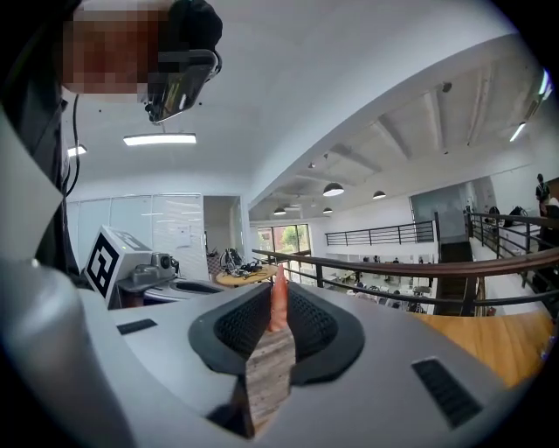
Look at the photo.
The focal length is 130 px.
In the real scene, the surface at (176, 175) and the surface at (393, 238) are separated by 23 ft, point to point.
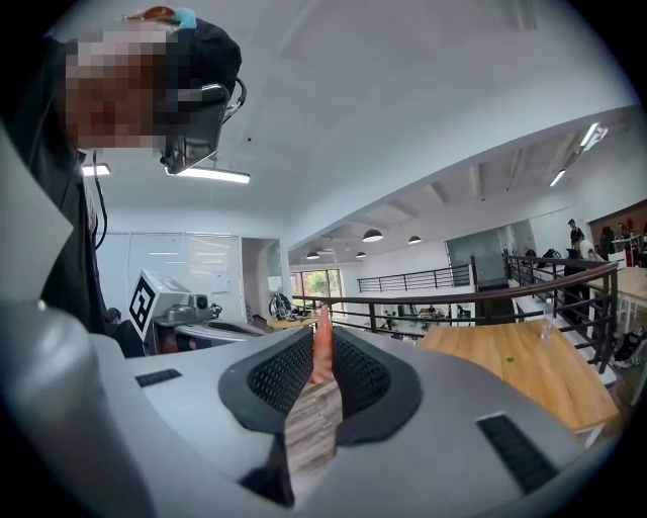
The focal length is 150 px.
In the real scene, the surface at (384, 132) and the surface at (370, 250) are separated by 21 ft, point to point.
